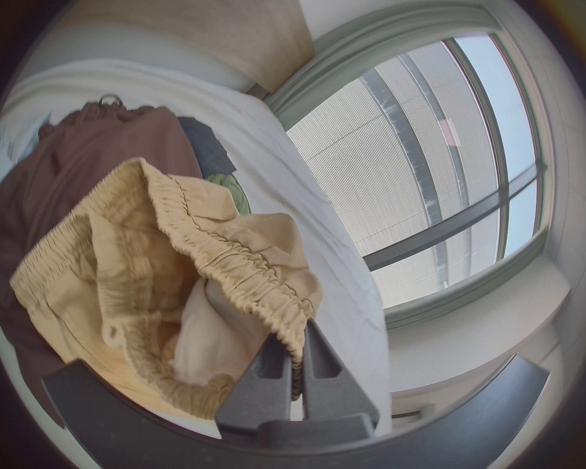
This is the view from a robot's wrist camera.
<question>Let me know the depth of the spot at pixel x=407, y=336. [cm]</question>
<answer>approx. 144.8 centimeters</answer>
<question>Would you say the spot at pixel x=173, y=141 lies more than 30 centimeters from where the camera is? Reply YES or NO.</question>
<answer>NO</answer>
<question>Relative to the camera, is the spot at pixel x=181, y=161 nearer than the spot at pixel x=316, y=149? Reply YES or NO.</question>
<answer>YES</answer>
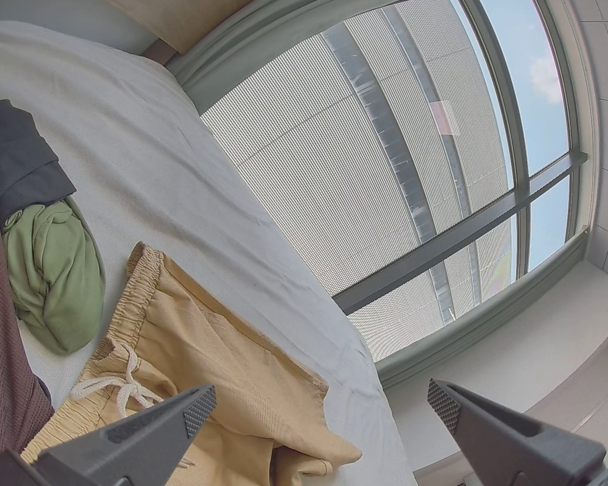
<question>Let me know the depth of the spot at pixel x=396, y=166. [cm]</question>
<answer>approx. 120.1 centimeters</answer>
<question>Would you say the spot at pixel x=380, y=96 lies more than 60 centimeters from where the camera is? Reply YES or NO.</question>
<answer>YES</answer>
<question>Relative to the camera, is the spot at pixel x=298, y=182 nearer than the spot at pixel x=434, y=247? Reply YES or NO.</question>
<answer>YES</answer>
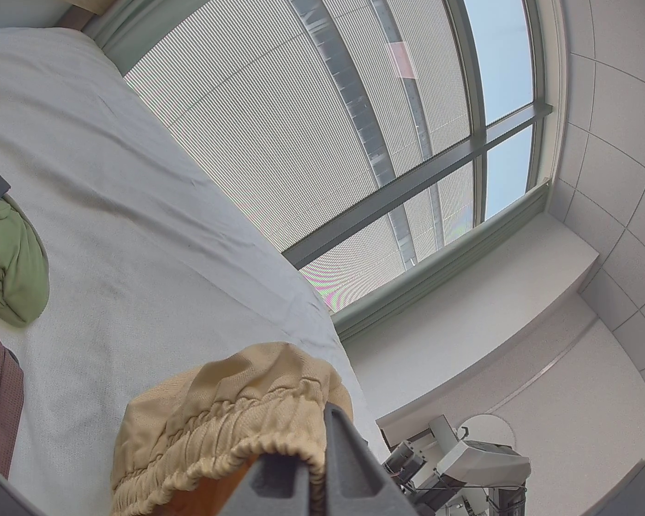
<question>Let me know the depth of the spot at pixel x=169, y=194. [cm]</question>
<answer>approx. 55.6 centimeters</answer>
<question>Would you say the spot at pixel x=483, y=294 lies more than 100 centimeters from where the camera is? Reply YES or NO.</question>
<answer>YES</answer>
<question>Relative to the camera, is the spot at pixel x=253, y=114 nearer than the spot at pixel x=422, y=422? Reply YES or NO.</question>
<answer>YES</answer>
